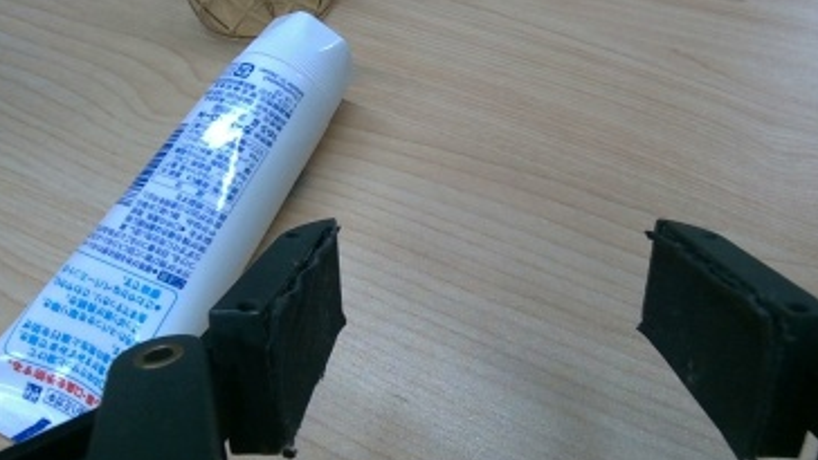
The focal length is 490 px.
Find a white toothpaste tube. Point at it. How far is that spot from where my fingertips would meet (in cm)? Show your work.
Where the fingertips would meet: pixel (489, 248), depth ≈ 11.2 cm
White toothpaste tube: pixel (131, 292), depth ≈ 13.3 cm
Ahead = object depth - fingertip depth = 13.3 - 11.2 = 2.1 cm
Right of the fingertips ≈ -9.6 cm
Down from the fingertips ≈ 1.4 cm
Straight-line distance = √(ahead² + right² + down²) = √(2.1² + (-9.6)² + 1.4²) = 9.9 cm
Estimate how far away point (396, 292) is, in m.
0.156
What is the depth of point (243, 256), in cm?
15.3
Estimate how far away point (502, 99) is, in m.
0.207
